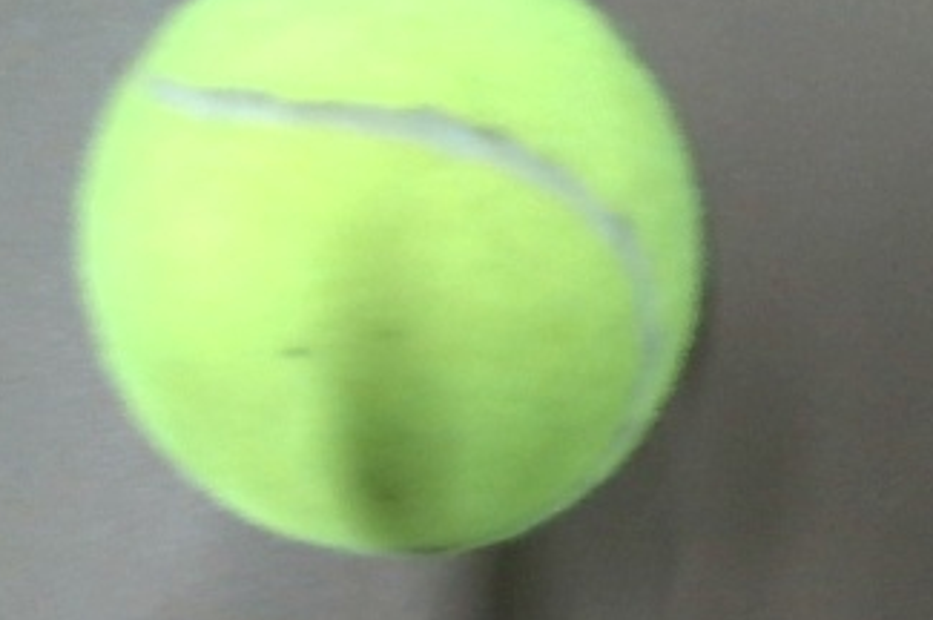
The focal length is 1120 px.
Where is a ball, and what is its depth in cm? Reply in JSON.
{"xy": [391, 239], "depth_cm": 9.8}
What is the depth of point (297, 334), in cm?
10.0
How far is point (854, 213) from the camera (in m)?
0.151
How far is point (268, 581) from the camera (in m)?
0.157
